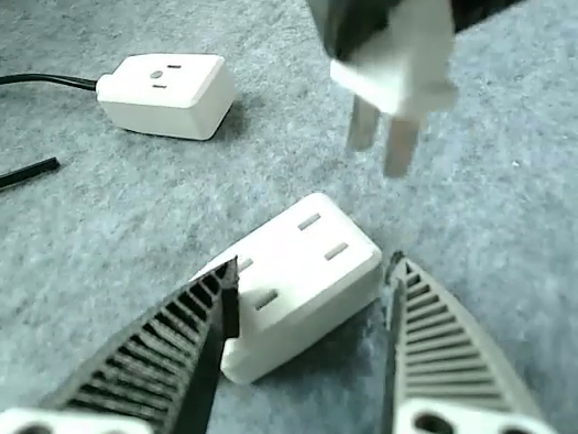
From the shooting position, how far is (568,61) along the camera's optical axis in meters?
0.178

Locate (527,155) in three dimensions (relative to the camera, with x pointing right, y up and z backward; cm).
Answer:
(7.4, 1.9, -15.7)

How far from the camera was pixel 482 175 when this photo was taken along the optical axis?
15.5cm

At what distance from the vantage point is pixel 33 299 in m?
0.156

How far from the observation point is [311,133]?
0.180 m

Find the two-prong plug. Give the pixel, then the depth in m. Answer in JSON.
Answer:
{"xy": [390, 68], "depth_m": 0.081}

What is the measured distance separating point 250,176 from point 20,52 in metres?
0.178

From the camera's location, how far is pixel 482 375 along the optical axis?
0.084m

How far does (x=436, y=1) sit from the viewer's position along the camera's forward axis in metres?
0.079

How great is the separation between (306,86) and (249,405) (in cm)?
12.3

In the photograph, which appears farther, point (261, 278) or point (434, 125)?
point (434, 125)

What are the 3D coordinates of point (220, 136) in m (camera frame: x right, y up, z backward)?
(-0.026, 0.031, -0.188)

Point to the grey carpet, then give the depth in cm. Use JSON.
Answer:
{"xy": [48, 266], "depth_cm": 16.4}

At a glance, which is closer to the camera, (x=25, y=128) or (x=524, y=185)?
(x=524, y=185)

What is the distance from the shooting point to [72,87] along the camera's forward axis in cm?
23.0

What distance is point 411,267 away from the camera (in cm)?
11.3

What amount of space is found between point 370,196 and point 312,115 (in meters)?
0.045

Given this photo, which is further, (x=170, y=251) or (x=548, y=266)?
(x=170, y=251)
